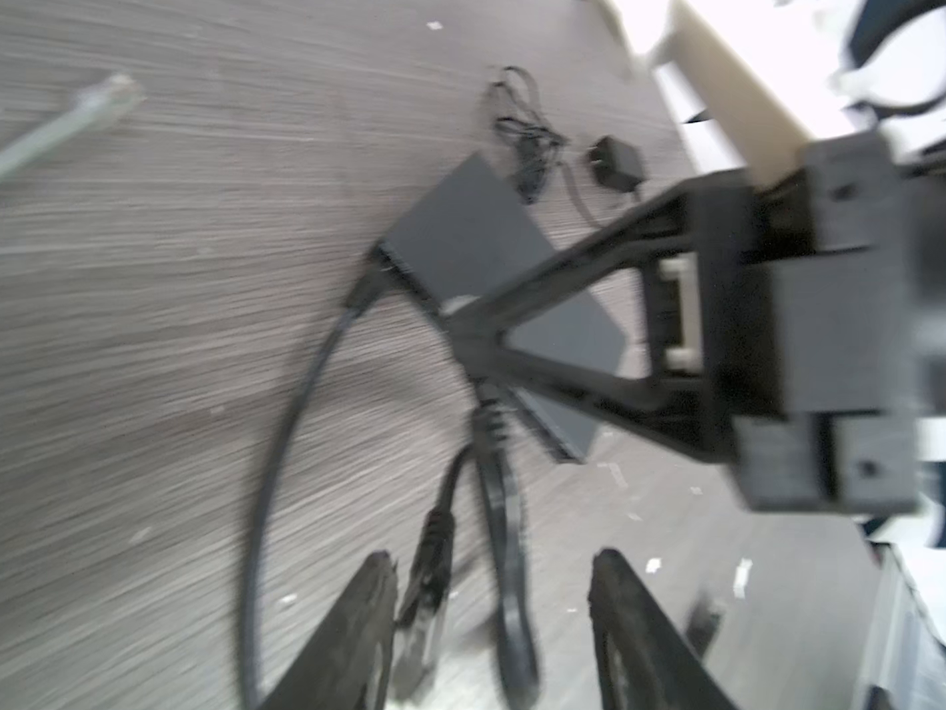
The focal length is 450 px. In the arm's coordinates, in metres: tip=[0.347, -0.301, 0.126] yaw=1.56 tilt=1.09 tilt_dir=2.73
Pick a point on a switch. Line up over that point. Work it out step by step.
Switch: pixel (465, 231)
Where the gripper would land: (311, 581)
Error right in the picture ~ 0.046 m
Error up in the picture ~ 0.160 m
Picture right, in the arm's axes = (cos(yaw), sin(yaw)) = (cos(1.56), sin(1.56)) = (0.011, 1.000)
Picture up, in the arm's axes = (-sin(yaw), cos(yaw)) = (-1.000, 0.011)
Move = error right * picture right + error up * picture up = 0.046 * (0.011, 1.000) + 0.160 * (-1.000, 0.011) = (-0.159, 0.048) m
New position = tip + move = (0.347, -0.301) + (-0.159, 0.048) = (0.188, -0.253) m
Distance to move = sqrt((-0.159)**2 + 0.048**2) = 0.166 m
Lined up to begin with (within 0.02 m)? 0.166 >= 0.02, so no
